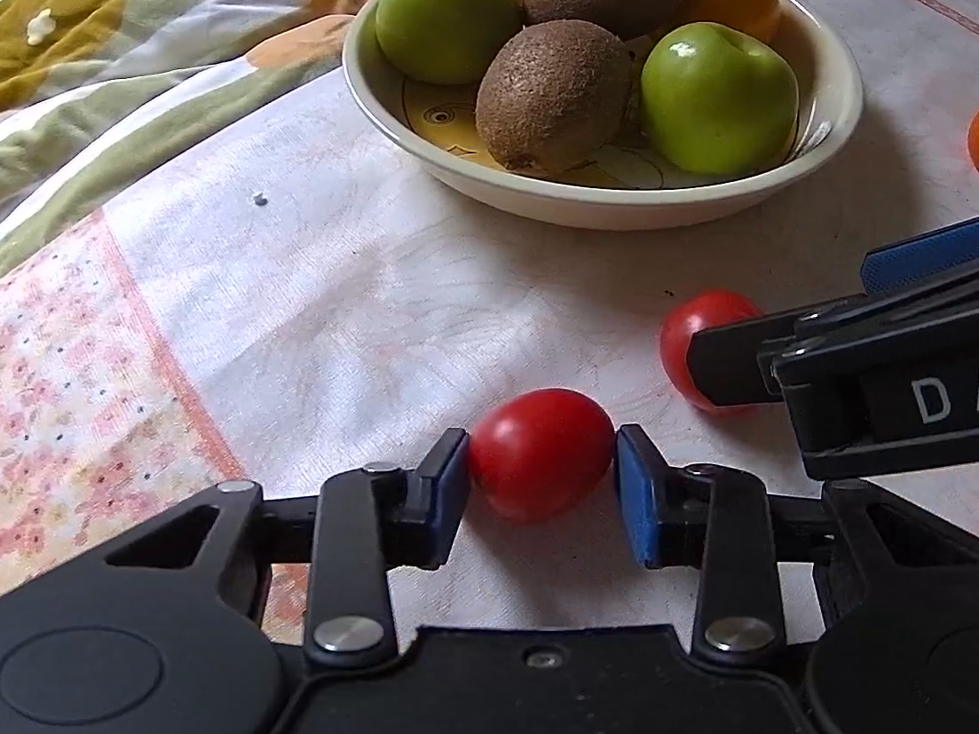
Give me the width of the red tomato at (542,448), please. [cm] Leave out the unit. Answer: 3.2
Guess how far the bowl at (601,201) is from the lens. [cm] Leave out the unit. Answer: 17.7
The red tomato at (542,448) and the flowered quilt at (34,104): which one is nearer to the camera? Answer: red tomato
